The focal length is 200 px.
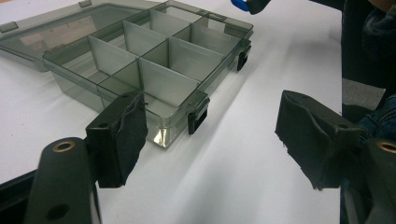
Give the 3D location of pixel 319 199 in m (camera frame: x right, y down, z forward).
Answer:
(0.092, 0.066, 0.150)

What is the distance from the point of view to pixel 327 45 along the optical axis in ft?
1.14

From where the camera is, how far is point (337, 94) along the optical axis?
248 millimetres

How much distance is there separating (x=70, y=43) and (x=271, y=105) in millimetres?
207

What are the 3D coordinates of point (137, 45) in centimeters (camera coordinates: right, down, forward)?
(-7.0, -7.7, 23.8)

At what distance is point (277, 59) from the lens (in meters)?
0.29

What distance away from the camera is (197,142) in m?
0.17

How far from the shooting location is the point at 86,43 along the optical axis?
197mm

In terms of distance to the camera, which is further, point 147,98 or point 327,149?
point 147,98

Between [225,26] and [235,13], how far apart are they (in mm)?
157

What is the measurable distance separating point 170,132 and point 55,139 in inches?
3.83

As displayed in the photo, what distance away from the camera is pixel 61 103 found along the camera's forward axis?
0.19m

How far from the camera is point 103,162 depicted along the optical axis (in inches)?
2.92

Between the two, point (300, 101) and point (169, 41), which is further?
point (169, 41)

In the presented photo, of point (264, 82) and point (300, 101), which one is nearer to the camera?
point (300, 101)

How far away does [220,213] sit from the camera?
13.5cm

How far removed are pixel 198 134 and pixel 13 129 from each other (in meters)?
0.15
